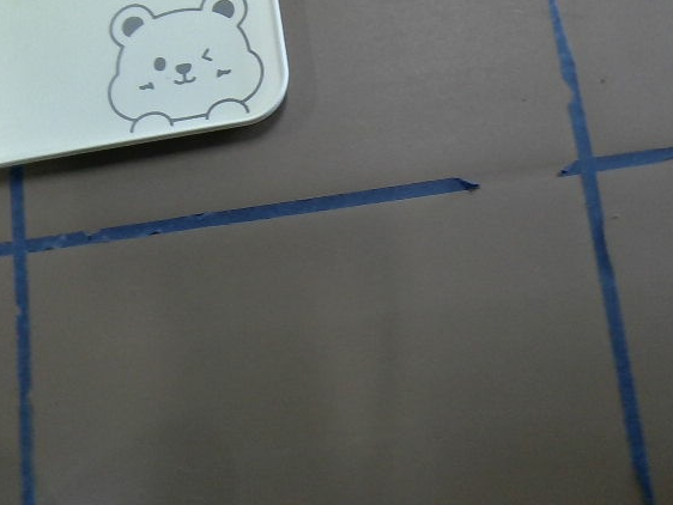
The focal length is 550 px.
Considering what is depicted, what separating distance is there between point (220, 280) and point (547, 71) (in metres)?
0.27

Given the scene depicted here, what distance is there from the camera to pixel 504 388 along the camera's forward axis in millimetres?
356

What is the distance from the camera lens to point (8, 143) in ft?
1.31

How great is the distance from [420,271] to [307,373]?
4.02 inches

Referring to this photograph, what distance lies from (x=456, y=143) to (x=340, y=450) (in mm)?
220

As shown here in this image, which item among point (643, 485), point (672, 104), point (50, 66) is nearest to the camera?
point (643, 485)

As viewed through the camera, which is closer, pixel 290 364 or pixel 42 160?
pixel 290 364

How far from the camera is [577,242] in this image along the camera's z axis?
36.7 cm

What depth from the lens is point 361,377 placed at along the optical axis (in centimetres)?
36.2

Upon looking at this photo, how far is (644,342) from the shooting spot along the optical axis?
355mm

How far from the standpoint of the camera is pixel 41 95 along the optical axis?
1.328ft

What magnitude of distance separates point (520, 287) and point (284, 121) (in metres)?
0.20

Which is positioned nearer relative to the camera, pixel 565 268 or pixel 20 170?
pixel 565 268

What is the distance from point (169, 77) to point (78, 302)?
17.1 cm

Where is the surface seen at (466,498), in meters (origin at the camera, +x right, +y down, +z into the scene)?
(0.082, 0.156, 0.347)

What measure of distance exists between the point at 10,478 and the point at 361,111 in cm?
34.3

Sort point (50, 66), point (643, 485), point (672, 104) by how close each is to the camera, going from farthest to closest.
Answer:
point (50, 66) > point (672, 104) > point (643, 485)

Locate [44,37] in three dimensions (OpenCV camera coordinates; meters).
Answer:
(-0.216, -0.159, 0.413)

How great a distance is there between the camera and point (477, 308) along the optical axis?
0.36 metres

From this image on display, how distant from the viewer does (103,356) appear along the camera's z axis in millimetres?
374

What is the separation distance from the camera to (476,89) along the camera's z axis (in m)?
0.39

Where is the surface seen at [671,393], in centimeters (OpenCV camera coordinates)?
(21.3, 9.0, 34.9)

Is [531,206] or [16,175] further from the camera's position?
[16,175]
